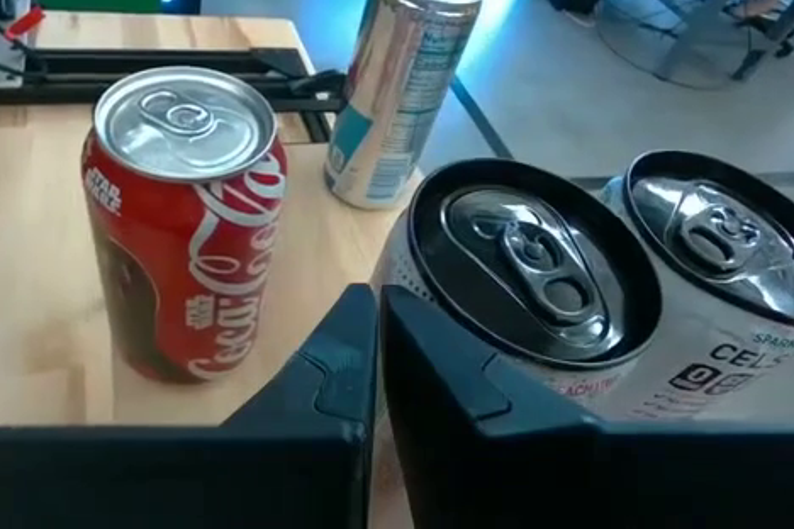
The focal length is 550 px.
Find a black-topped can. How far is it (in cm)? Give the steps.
Pixel: (511, 248)
Endpoints: (413, 198), (650, 337)
Size in pixels = √((650 − 413)² + (337 − 198)²) = 275 px
Real size ≈ 5.4 cm
Distance from the camera = focal length × real size / size in pixels = 550 × 5.4 / 275 = 10.8 cm
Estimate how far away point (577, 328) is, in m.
0.104
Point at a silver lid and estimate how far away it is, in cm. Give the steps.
Pixel: (182, 119)
Endpoints: (94, 123), (275, 123)
Size in pixels = 275 − 94 = 181 px
Real size ≈ 5.4 cm
Distance from the camera = focal length × real size / size in pixels = 550 × 5.4 / 181 = 16.4 cm
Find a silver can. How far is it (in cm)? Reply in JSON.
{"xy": [424, 0], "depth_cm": 24.4}
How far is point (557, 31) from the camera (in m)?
2.973
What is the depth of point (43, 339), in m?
0.393
